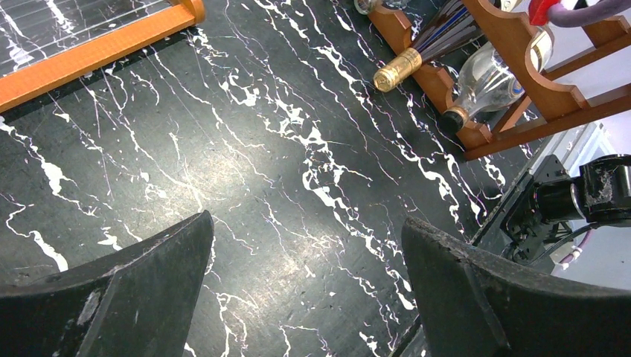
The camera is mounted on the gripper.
Q: Note to self: check how much farther the point at x=317, y=263 is from the camera than the point at x=119, y=237. (Unit: mm) Return JSON.
A: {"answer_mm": 67}
Q: From where the camera is, is the point at x=79, y=272 the more distant one compared to the point at x=603, y=205? Return JSON.
A: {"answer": false}
Q: Quick one: depth of the point at x=174, y=180 in mm? Return JSON.
A: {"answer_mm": 301}
Q: Judging from the image, how far is the point at x=200, y=88 from the point at x=119, y=237 in mm? Return JSON.
A: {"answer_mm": 162}
Q: How far from the point at x=174, y=180 is the point at x=317, y=263 in mm? Return JSON.
A: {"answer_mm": 166}
